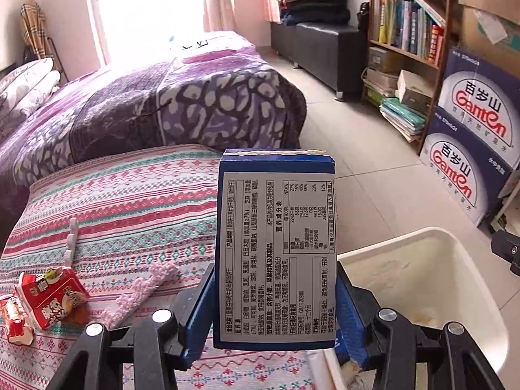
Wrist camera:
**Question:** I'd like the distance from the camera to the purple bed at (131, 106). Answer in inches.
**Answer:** The distance from the camera to the purple bed at (131, 106) is 17.3 inches.

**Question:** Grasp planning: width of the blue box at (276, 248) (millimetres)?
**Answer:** The breadth of the blue box at (276, 248) is about 52 millimetres.

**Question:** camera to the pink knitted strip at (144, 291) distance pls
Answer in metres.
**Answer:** From the viewpoint of this photo, the pink knitted strip at (144, 291) is 0.229 metres away.

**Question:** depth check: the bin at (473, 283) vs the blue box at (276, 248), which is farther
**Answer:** Of the two, the bin at (473, 283) and the blue box at (276, 248), the farther is the bin.

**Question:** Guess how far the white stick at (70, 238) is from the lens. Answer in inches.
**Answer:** Along the camera's viewing axis, the white stick at (70, 238) is 10.4 inches out.

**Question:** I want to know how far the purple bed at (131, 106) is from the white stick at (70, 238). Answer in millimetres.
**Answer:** From the purple bed at (131, 106) to the white stick at (70, 238) it is 326 millimetres.

